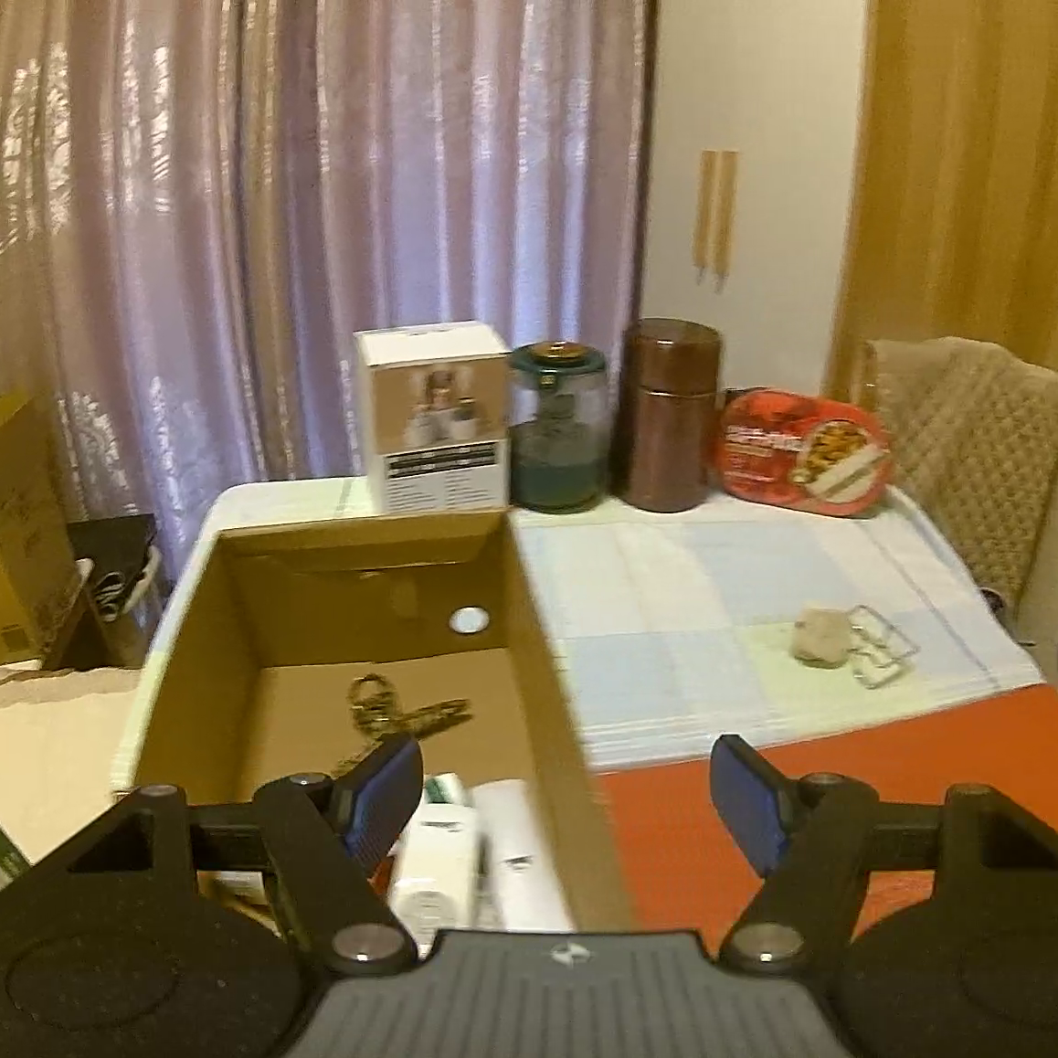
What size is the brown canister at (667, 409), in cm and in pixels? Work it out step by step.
Real span ≈ 20.9 cm
Opposite edges: (656, 511), (678, 319)
Apparent span = √((678 - 656)² + (511 - 319)²) = 193 px
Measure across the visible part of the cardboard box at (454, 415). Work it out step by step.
Real span ≈ 13.9 cm
Opposite edges: (361, 421), (507, 413)
Apparent span = √((507 - 361)² + (421 - 413)²) = 146 px
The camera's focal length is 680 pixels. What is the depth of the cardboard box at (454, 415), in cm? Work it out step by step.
Distance = focal length · real span / apparent span = 680 · 13.9 / 146 = 64.7 cm
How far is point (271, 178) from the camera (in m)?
1.116
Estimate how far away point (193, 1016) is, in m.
0.044
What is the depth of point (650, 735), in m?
0.478
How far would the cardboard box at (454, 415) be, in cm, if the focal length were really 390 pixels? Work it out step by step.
Distance = focal length · real span / apparent span = 390 · 13.9 / 146 = 37.1 cm
